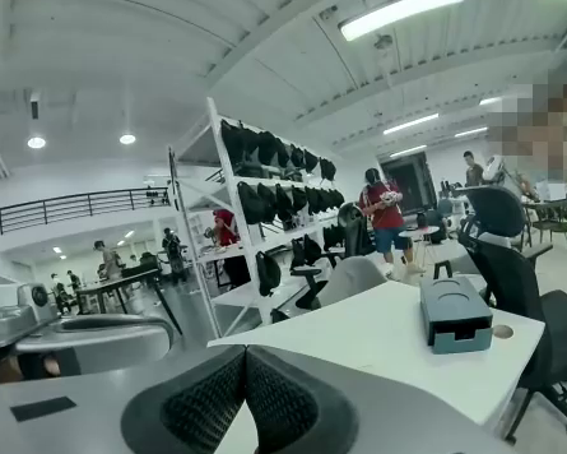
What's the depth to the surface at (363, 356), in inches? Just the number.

16.0

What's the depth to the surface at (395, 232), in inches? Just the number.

103.4

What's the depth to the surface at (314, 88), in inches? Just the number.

104.7

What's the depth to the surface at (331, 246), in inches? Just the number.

83.8

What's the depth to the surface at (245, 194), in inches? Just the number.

42.7

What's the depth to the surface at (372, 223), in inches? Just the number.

112.8

